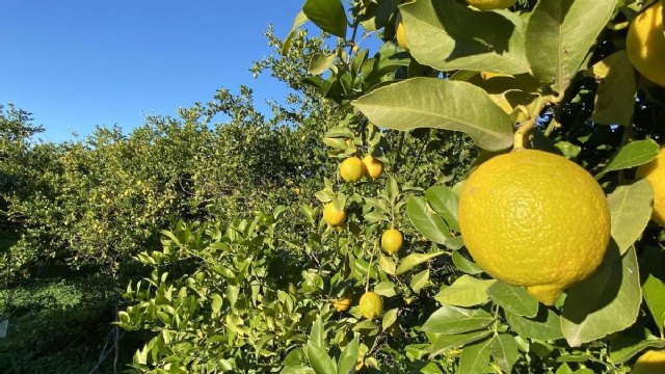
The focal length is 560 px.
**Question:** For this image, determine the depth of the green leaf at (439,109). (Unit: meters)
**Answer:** 0.292 meters.

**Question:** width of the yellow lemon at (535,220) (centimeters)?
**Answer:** Just about 7.4 centimeters.

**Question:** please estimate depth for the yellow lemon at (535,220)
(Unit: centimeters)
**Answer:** Estimated at 26.6 centimeters.

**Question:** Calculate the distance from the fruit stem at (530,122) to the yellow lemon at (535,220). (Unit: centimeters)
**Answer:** I get 5.8 centimeters.

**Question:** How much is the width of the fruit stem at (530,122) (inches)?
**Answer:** I'd say 0.2 inches.

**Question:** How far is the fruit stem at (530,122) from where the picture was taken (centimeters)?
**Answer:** That's 29.4 centimeters.

